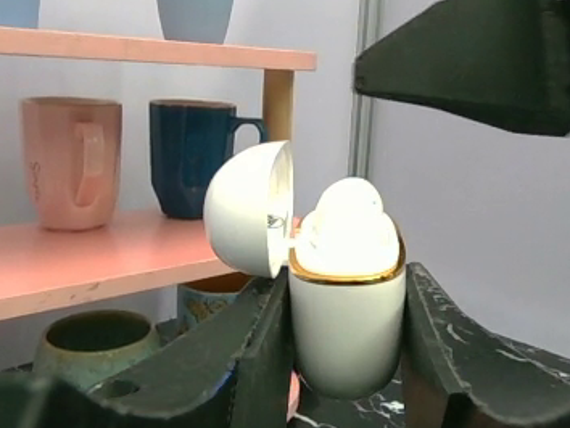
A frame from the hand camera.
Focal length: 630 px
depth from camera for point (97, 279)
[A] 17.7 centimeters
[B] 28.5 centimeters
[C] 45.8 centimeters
[C] 45.8 centimeters
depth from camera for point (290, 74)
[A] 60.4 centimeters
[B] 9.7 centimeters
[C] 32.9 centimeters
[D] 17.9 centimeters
[A] 60.4 centimeters
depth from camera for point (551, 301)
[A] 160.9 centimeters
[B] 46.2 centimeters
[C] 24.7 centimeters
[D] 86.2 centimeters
[D] 86.2 centimeters
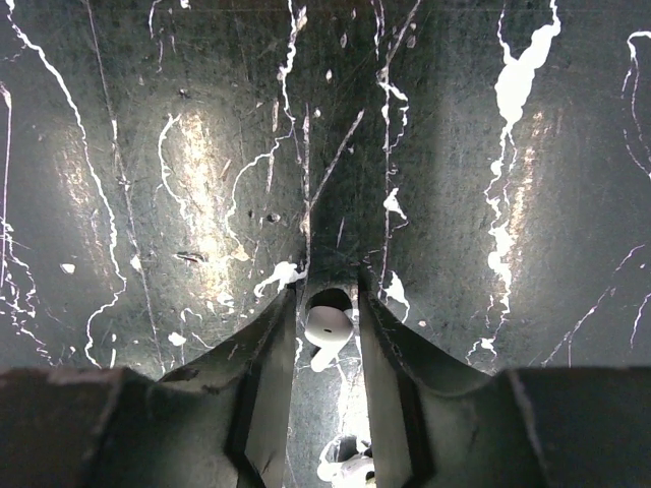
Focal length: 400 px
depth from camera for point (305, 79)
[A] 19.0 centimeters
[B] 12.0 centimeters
[B] 12.0 centimeters
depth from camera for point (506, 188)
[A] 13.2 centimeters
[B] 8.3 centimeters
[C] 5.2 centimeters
[A] 13.2 centimeters
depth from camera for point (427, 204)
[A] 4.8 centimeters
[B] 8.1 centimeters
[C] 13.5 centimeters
[C] 13.5 centimeters
